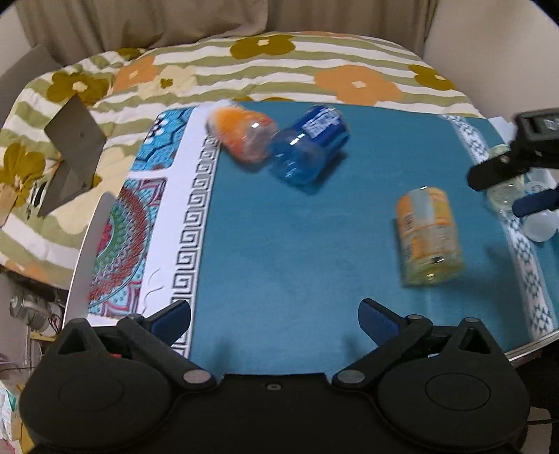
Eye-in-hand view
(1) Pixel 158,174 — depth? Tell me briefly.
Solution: I'd estimate 31.3cm.
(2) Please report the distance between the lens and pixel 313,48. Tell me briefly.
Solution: Roughly 81.6cm.
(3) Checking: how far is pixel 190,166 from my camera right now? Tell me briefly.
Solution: 31.7cm.
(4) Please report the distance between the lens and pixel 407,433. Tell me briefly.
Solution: It's 3.8cm away.
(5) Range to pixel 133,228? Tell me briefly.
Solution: Around 27.6cm.
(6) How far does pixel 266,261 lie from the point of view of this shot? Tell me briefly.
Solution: Maybe 25.3cm.
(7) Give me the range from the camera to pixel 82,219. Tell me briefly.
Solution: I'd say 52.5cm.
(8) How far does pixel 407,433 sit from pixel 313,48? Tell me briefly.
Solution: I get 113.3cm.
